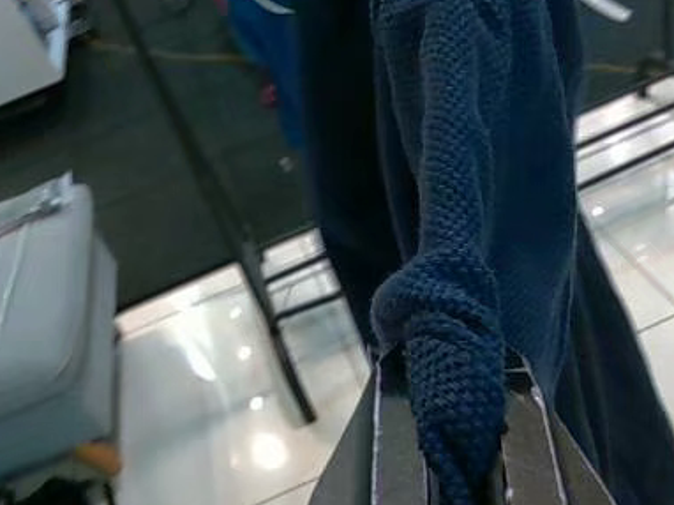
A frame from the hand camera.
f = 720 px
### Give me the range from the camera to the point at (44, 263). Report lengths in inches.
Around 46.1 in.

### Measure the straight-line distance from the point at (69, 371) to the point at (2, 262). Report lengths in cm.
Around 27.3 cm.

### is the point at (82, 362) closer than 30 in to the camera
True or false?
False.

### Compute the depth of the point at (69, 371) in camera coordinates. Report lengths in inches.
Around 40.9 in.

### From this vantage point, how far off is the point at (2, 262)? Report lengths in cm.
Around 119.5 cm.

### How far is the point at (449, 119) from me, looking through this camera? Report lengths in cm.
Around 9.6 cm.

